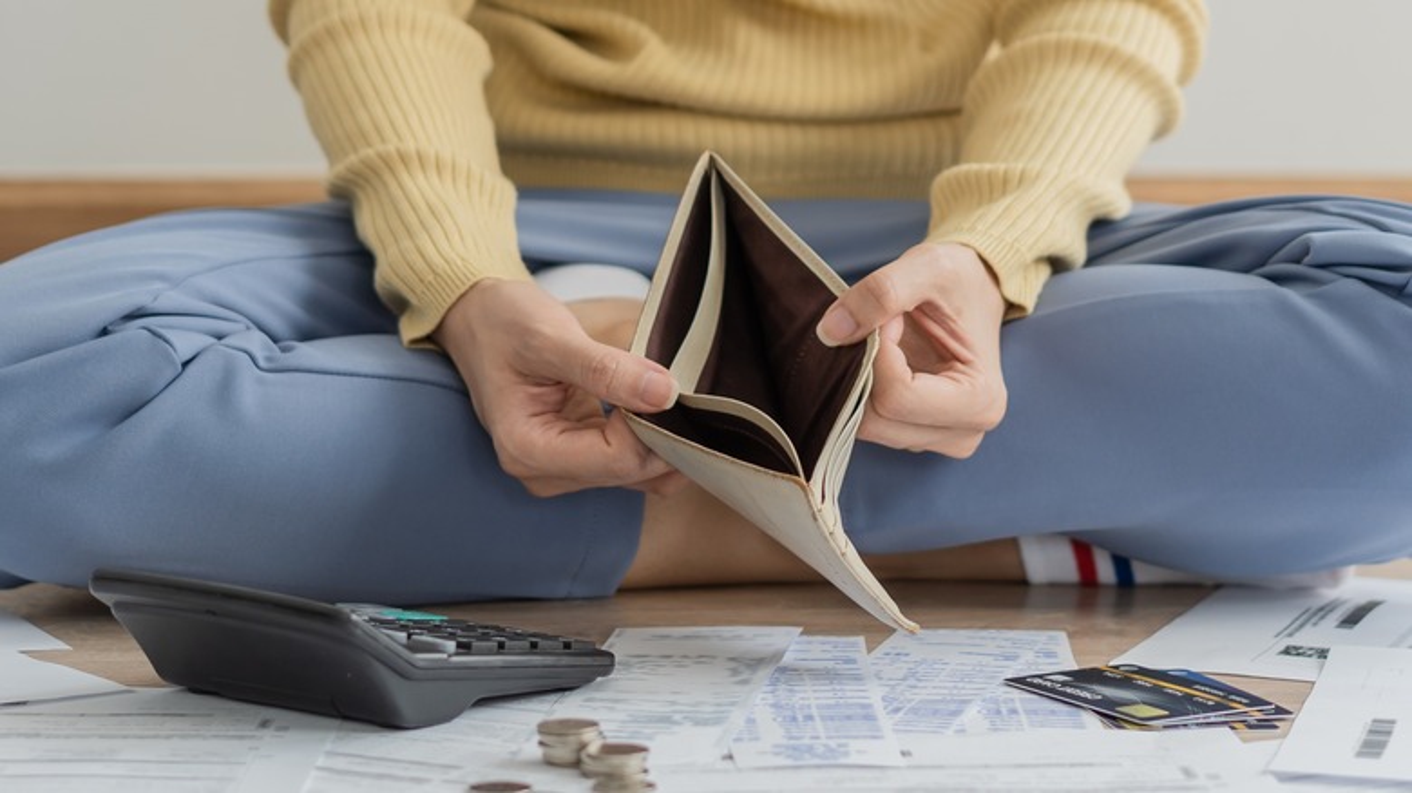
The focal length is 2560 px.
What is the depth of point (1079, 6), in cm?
126.9
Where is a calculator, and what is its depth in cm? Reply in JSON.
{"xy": [335, 652], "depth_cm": 89.2}
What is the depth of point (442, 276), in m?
1.123
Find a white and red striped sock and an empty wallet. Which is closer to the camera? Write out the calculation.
White and red striped sock: pixel (1134, 571), depth ≈ 120.8 cm
Empty wallet: pixel (759, 377), depth ≈ 106.9 cm
Compare the depths: 106.9 < 120.8
Closer to the camera: empty wallet
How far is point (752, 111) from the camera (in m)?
1.320
